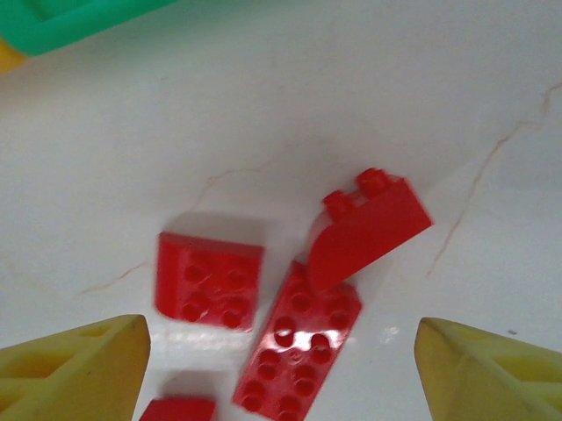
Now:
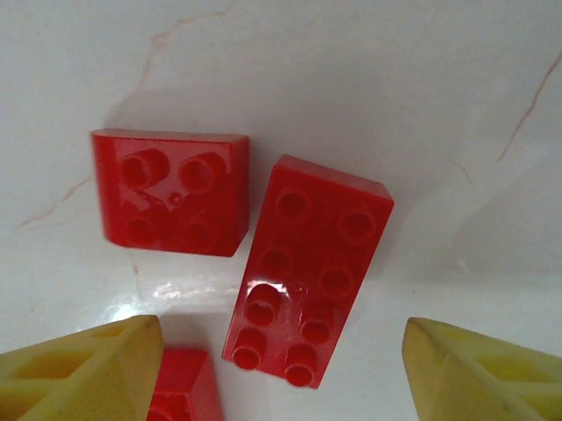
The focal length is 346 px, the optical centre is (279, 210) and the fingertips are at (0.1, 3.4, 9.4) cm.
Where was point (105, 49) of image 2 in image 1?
[174, 182]
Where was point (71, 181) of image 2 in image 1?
[130, 265]
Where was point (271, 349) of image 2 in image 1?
[269, 398]
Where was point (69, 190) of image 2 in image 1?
[127, 271]
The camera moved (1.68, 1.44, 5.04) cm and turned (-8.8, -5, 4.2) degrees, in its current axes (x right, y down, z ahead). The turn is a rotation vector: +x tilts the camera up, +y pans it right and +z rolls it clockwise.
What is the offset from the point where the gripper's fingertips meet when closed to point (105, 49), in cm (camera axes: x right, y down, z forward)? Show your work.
In image 1: (174, 182)
Lens distortion: small
With the camera's turn undone = (174, 182) rotated by (8.8, 5, -4.2) degrees = (201, 135)
Parallax in x = 201 − 105 = 96 px
Pixels from centre = 201 − 279 = -78 px
Depth = (focal length × move right − pixels from centre × move ahead) ÷ parallax = (346 × 1.68 − (-78) × 5.04) ÷ 96 = (581.28 − (-393.12)) ÷ 96 = 974.4 ÷ 96 = 10.2 cm
Right of the camera = (x − centre x) × depth ÷ focal length = (105 − 279) × 10.2 ÷ 346 = -5.1 cm
Down from the camera = (y − centre y) × depth ÷ focal length = (49 − 210) × 10.2 ÷ 346 = -4.7 cm
From the fingertips = (right, down, depth) − fingertips = (-5.1, -4.7, 10.2) − (0.1, 3.4, 9.4) = (-5.2, -8.1, 0.8) cm
Between the fingers? no
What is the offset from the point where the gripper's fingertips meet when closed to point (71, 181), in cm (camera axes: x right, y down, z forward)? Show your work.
In image 1: (130, 265)
Lens distortion: small
With the camera's turn undone = (130, 265) rotated by (8.8, 5, -4.2) degrees = (169, 220)
Parallax in x = 169 − 71 = 98 px
Pixels from centre = 169 − 279 = -110 px
Depth = (focal length × move right − pixels from centre × move ahead) ÷ parallax = (346 × 1.68 − (-110) × 5.04) ÷ 98 = (581.28 − (-554.4)) ÷ 98 = 1135.68 ÷ 98 = 11.6 cm
Right of the camera = (x − centre x) × depth ÷ focal length = (71 − 279) × 11.6 ÷ 346 = -7.0 cm
Down from the camera = (y − centre y) × depth ÷ focal length = (181 − 210) × 11.6 ÷ 346 = -1.0 cm
From the fingertips = (right, down, depth) − fingertips = (-7.0, -1.0, 11.6) − (0.1, 3.4, 9.4) = (-7.1, -4.4, 2.2) cm
Between the fingers? no
